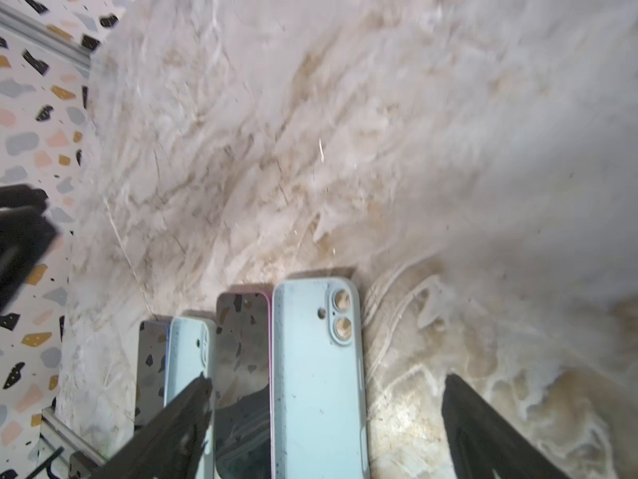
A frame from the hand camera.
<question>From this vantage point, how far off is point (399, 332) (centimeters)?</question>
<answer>16.5 cm</answer>
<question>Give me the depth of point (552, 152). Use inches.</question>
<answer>5.1 in</answer>
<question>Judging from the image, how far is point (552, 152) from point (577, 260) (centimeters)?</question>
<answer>5.0 cm</answer>
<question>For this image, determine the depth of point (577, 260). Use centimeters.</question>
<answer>12.1 cm</answer>
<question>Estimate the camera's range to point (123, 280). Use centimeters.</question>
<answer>40.3 cm</answer>
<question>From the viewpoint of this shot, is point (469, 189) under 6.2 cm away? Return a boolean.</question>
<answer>false</answer>
